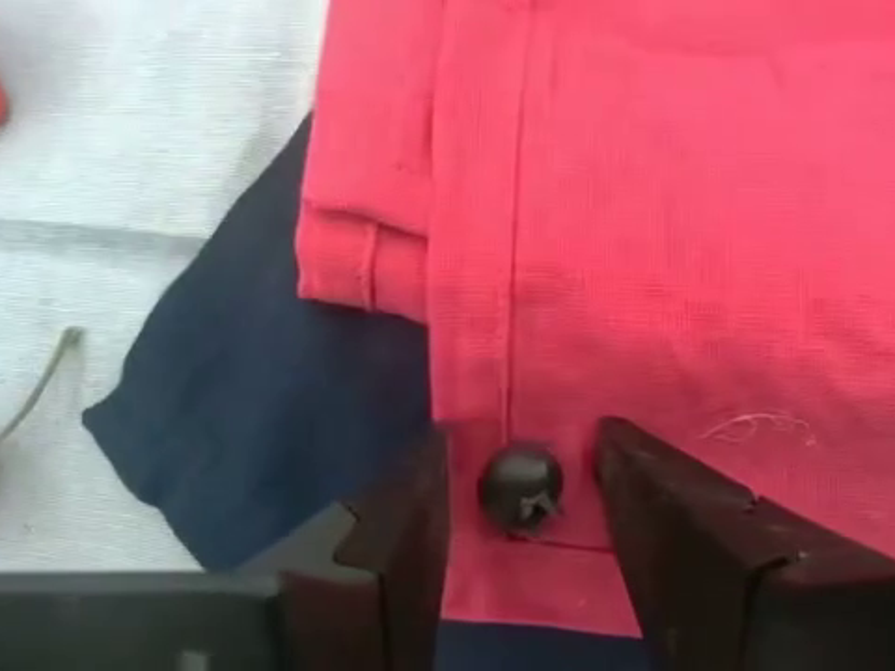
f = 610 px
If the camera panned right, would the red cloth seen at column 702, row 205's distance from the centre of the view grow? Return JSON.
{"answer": "no"}
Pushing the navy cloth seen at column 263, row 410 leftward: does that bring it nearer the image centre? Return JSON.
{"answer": "no"}
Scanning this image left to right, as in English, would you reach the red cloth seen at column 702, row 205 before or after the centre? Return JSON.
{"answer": "after"}
